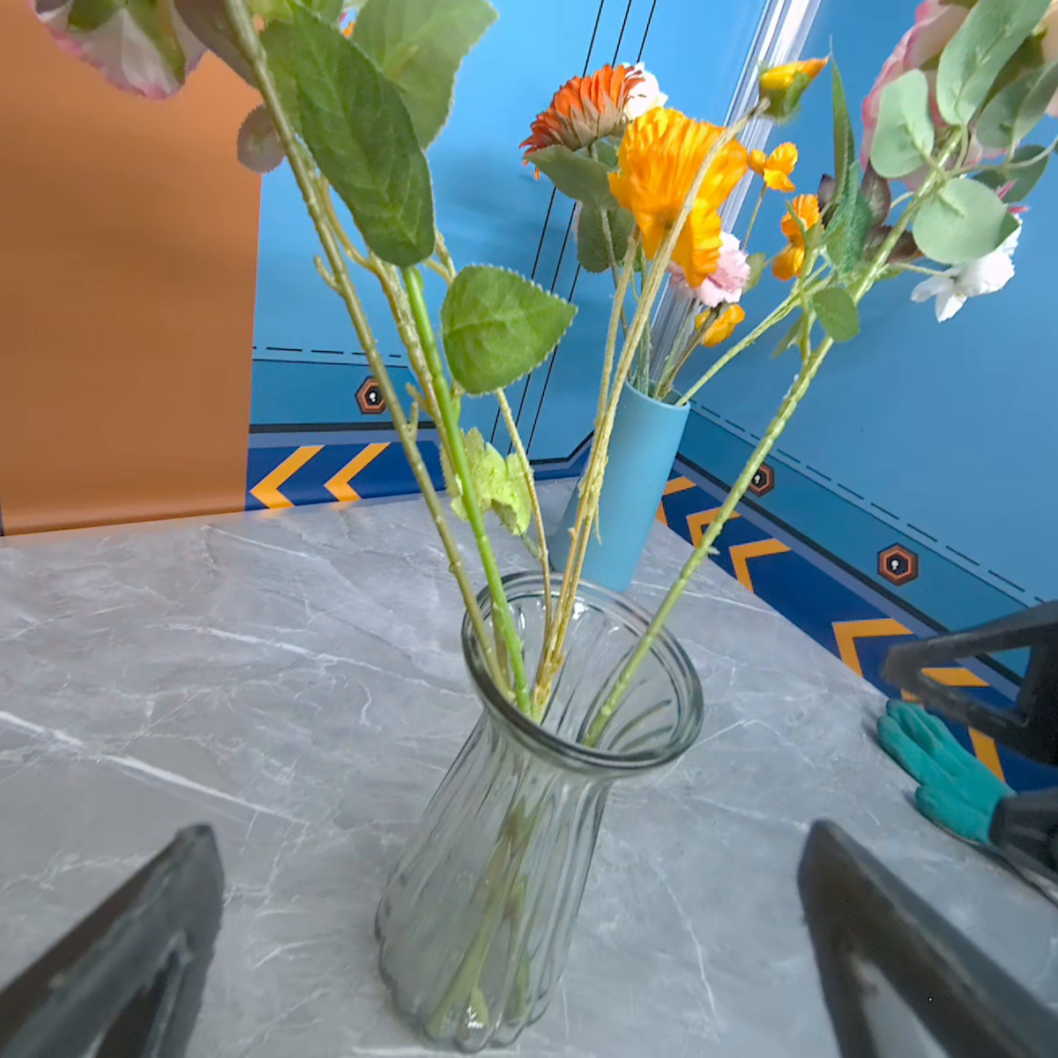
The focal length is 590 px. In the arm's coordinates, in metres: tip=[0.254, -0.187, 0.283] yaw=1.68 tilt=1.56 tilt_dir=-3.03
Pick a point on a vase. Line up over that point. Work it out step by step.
Vase: at (540, 805)
Where the gripper would land: below the picture
Error right in the picture ≈ 0.044 m
Error up in the picture ≈ 0.100 m
Picture right, in the arm's axes = (cos(yaw), sin(yaw)) = (cos(1.68), sin(1.68)) = (-0.109, 0.994)
Picture up, in the arm's axes = (-sin(yaw), cos(yaw)) = (-0.994, -0.109)
Move = error right * picture right + error up * picture up = 0.044 * (-0.109, 0.994) + 0.100 * (-0.994, -0.109) = (-0.104, 0.033) m
Goal = tip + move = (0.254, -0.187) + (-0.104, 0.033) = (0.150, -0.154) m
Distance to move = sqrt((-0.104)^2 + 0.033^2) = 0.109 m
Lined up before the move (within 0.02 m)? 0.109 >= 0.02, so no
